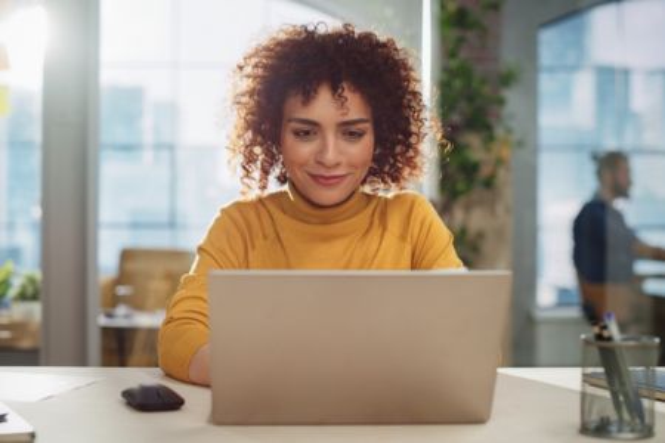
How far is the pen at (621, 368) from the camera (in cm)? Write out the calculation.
Opposite edges: (605, 313), (639, 424)
Physical size parallel to the image plane: about 16.0 cm
Size in the image = sqrt((639 - 605)^2 + (424 - 313)^2) = 116 px
Focal length: about 1130 px
Depth = focal length * physical size / size in the image = 1130 * 16.0 / 116 = 155.9 cm
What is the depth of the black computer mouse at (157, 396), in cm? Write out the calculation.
Opposite edges: (122, 398), (183, 398)
Physical size parallel to the image plane: about 9.4 cm
Size in the image = 183 - 122 = 61 px
Depth = focal length * physical size / size in the image = 1130 * 9.4 / 61 = 174.1 cm
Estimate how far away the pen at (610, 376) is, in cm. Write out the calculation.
Opposite edges: (597, 324), (622, 419)
Physical size parallel to the image plane: about 13.5 cm
Size in the image = sqrt((622 - 597)^2 + (419 - 324)^2) = 98 px
Depth = focal length * physical size / size in the image = 1130 * 13.5 / 98 = 155.7 cm
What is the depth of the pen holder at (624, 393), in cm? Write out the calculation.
Opposite edges: (624, 335), (624, 439)
Physical size parallel to the image plane: about 14.4 cm
Size in the image = 439 - 335 = 104 px
Depth = focal length * physical size / size in the image = 1130 * 14.4 / 104 = 156.5 cm
